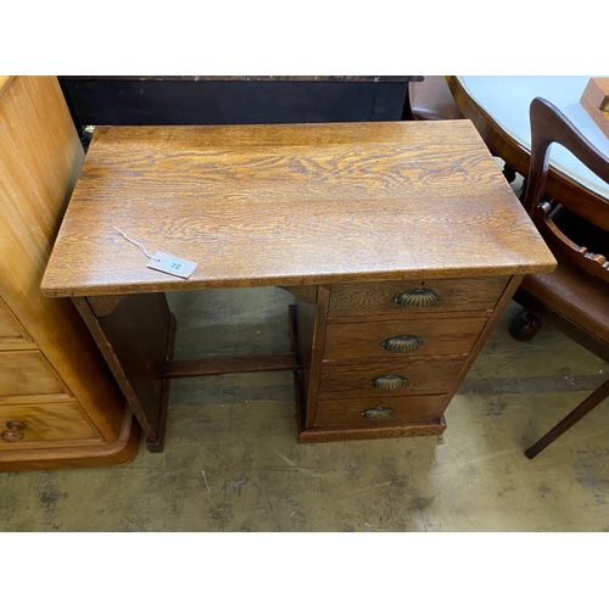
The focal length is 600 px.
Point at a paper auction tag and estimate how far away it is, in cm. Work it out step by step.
Pixel: (172, 264)
Edges: (150, 260), (194, 269)
Size in the image = √((194 − 150)² + (269 − 260)²) = 45 px
True size ≈ 7.9 cm
Depth = focal length × true size / size in the image = 600 × 7.9 / 45 = 105.3 cm
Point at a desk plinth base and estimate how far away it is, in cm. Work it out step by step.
Pixel: (370, 432)
Edges: (299, 437), (445, 428)
Size in the image = √((445 − 299)² + (437 − 428)²) = 146 px
True size ≈ 38.4 cm
Depth = focal length × true size / size in the image = 600 × 38.4 / 146 = 157.8 cm
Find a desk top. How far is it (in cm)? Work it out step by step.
Pixel: (290, 208)
Edges: (67, 212), (520, 205)
Size in the image = √((520 − 67)² + (212 − 205)²) = 453 px
True size ≈ 87.0 cm
Depth = focal length × true size / size in the image = 600 × 87.0 / 453 = 115.2 cm
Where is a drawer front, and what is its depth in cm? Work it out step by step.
Pixel: (415, 297)
Edges: (330, 302), (502, 291)
Size in the image = √((502 − 330)² + (302 − 291)²) = 172 px
True size ≈ 32.8 cm
Depth = focal length × true size / size in the image = 600 × 32.8 / 172 = 114.4 cm
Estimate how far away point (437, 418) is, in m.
1.586
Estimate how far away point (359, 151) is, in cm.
127.5
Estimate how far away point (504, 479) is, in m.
1.549
